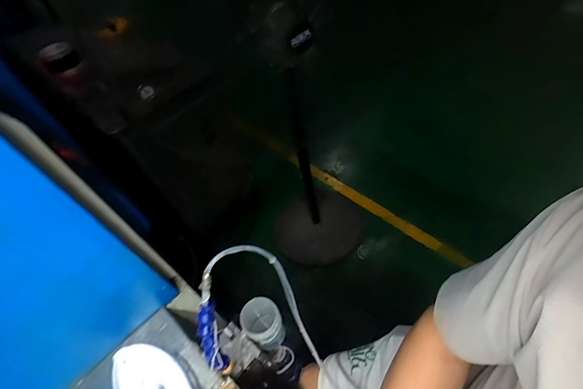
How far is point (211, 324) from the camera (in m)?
0.48
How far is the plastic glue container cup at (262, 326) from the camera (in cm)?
65.8
